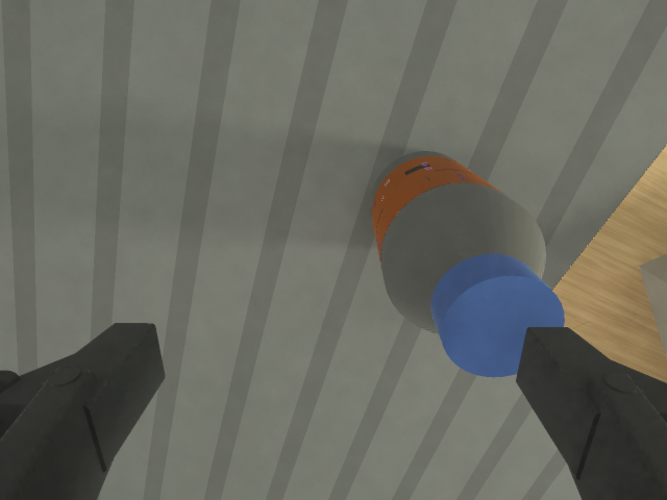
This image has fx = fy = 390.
Is point (247, 351) nearer the camera than the bottle located at (462, 260) is? True or false? Answer: false
When you look at this photo, can you tell me which of the two, point (487, 241) or point (242, 198), is positioned farther away from the camera that took it? Answer: point (242, 198)
Which one is closer to the lens, point (627, 333) or point (538, 167), in this image? Answer: point (538, 167)
Let me know the depth of point (595, 259). I need it in cm. Roughly is fine. Answer: 21
